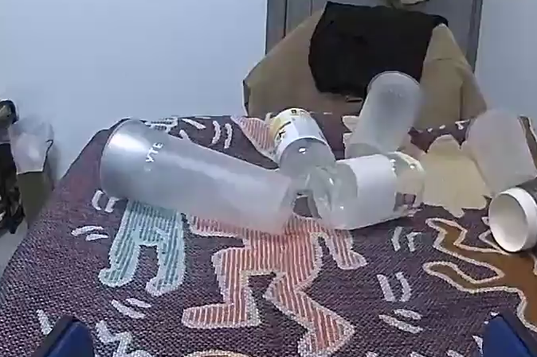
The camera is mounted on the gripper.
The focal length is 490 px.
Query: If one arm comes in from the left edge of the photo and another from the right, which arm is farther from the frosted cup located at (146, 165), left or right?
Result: right
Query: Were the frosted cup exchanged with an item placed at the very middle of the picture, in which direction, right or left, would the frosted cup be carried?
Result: right
